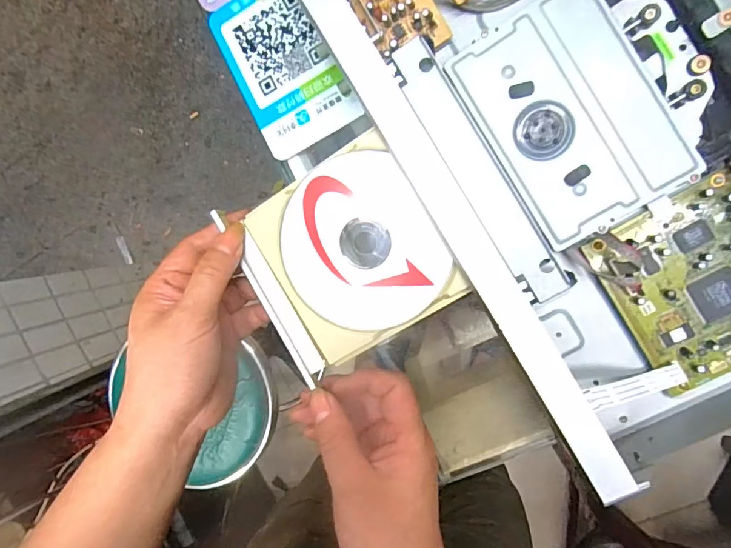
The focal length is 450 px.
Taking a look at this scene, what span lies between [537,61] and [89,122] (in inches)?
66.99

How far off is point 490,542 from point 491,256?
1.722 ft

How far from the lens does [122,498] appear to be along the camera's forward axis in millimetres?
272

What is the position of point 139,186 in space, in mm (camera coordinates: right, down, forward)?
(-758, -294, 1526)

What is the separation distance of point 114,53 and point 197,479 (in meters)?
1.41

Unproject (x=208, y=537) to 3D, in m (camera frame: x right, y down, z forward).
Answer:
(-0.386, 0.650, 1.120)

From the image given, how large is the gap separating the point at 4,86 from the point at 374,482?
201.5 centimetres

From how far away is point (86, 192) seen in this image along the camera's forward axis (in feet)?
5.17

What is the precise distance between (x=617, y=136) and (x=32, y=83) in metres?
1.95

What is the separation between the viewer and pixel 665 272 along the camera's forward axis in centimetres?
30.1

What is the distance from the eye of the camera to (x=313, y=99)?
349mm

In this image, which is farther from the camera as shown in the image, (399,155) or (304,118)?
(304,118)

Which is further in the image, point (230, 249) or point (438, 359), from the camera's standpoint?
point (438, 359)

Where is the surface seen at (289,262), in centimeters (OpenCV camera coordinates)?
(-5.2, -0.8, 31.1)

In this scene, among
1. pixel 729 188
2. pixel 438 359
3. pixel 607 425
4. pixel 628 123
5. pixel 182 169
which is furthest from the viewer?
pixel 182 169

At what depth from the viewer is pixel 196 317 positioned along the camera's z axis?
0.28m

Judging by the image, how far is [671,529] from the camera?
125.5cm

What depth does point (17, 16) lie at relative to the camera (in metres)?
1.57

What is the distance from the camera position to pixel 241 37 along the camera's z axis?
0.35m

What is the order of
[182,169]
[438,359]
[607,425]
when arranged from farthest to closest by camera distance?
[182,169], [438,359], [607,425]

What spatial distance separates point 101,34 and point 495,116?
5.635 ft

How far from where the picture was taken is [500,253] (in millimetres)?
274

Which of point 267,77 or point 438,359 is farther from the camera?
point 438,359
